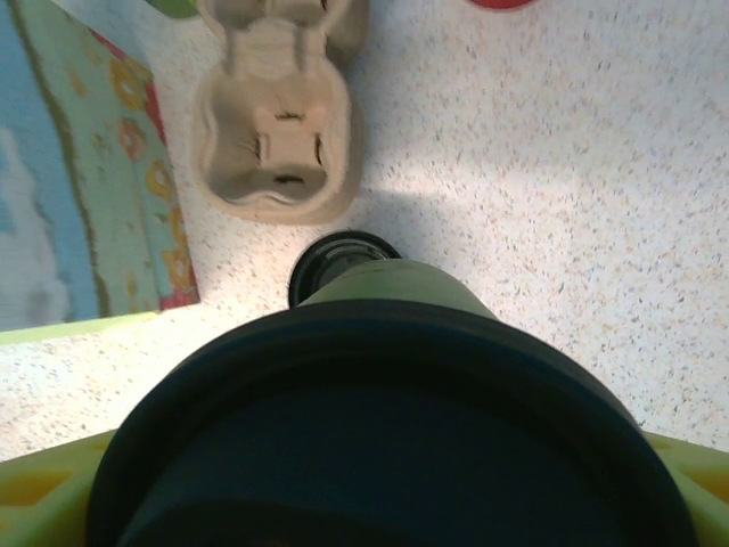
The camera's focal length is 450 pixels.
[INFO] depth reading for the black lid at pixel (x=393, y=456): 5.1 cm
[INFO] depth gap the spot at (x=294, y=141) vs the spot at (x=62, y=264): 7.6 cm
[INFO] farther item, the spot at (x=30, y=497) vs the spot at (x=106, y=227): the spot at (x=106, y=227)
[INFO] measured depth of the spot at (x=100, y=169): 29.2 cm
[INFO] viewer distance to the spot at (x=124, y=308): 29.0 cm
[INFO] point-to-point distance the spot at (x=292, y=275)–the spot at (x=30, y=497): 25.2 cm
